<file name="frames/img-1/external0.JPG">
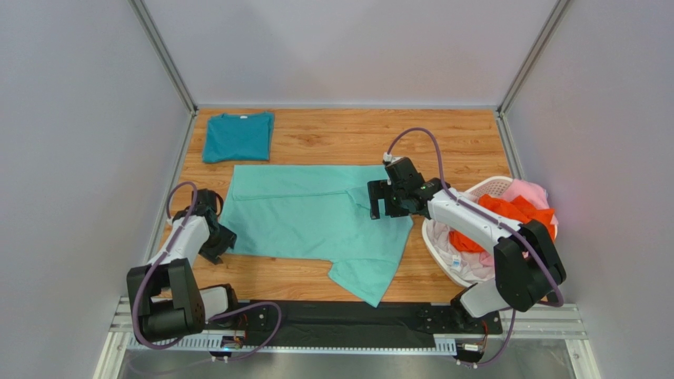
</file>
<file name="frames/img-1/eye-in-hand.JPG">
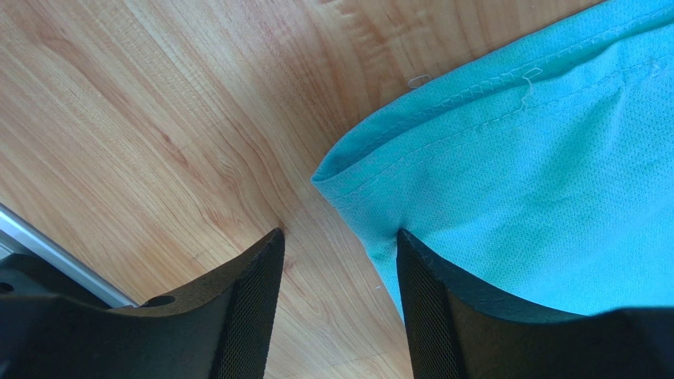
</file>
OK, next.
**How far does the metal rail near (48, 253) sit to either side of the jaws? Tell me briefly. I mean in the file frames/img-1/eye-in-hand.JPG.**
Close to 138 millimeters left.

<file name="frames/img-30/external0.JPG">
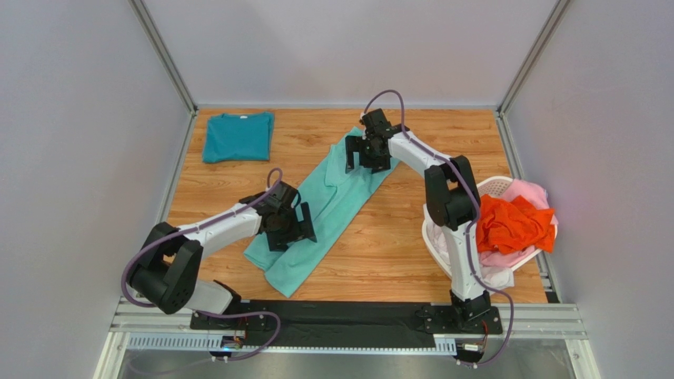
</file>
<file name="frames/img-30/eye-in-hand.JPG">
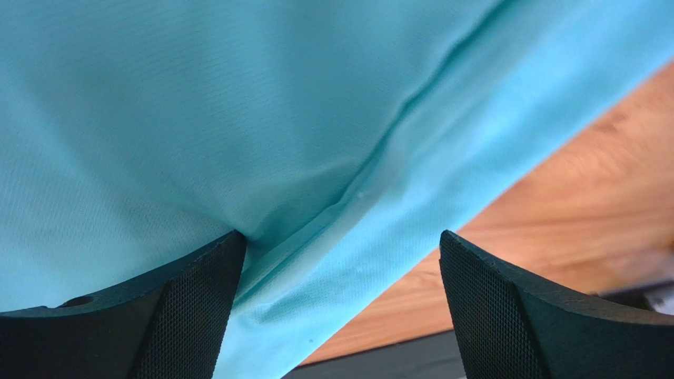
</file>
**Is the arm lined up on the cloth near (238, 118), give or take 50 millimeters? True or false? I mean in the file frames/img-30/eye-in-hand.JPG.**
false

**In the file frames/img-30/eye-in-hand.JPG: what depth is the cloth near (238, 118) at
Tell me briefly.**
It's 117 millimeters away.

